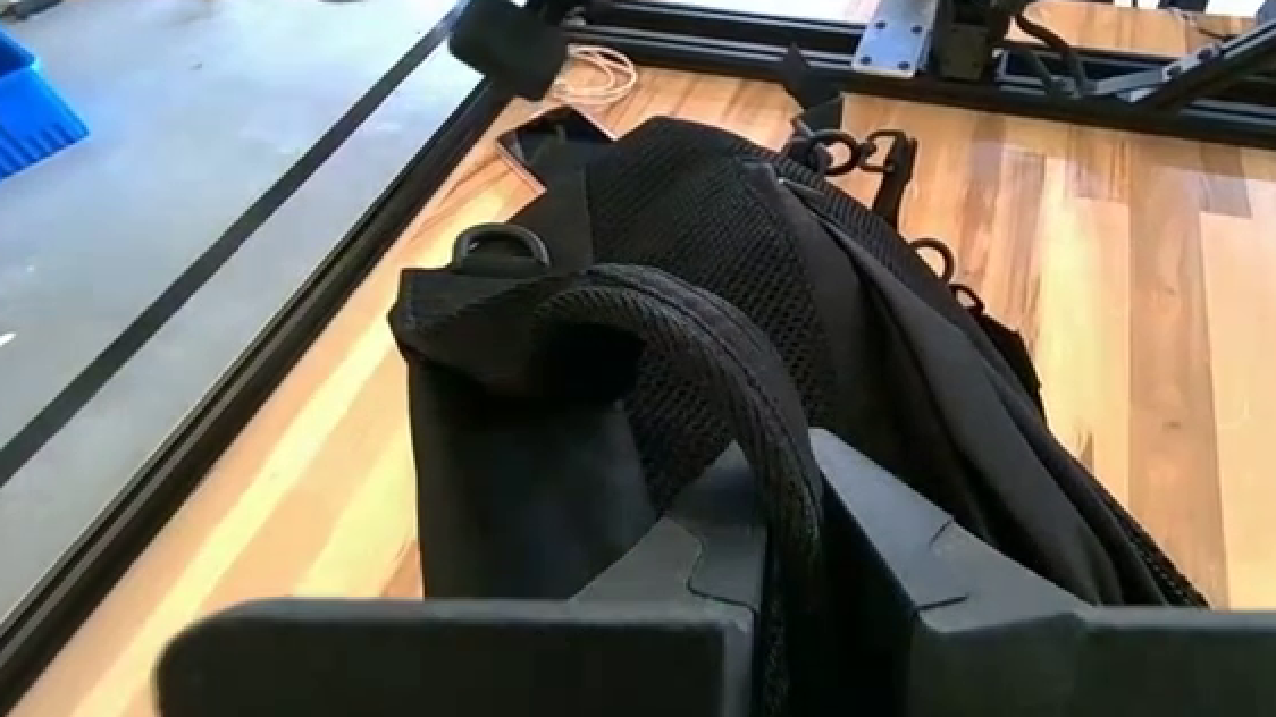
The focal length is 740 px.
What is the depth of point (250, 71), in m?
2.188
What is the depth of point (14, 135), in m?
1.909
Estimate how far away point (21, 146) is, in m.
1.928
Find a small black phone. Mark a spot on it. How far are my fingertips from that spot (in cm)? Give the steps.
Where the fingertips would meet: at (785, 469), depth: about 11.0 cm
Small black phone: at (561, 139), depth: about 60.3 cm
Ahead = object depth - fingertip depth = 60.3 - 11.0 = 49.3 cm
Right of the fingertips: about -13.7 cm
Down from the fingertips: about -18.4 cm
Total distance = sqrt(ahead^2 + right^2 + down^2) = sqrt(49.3^2 + (-13.7)^2 + (-18.4)^2) = 54.4 cm
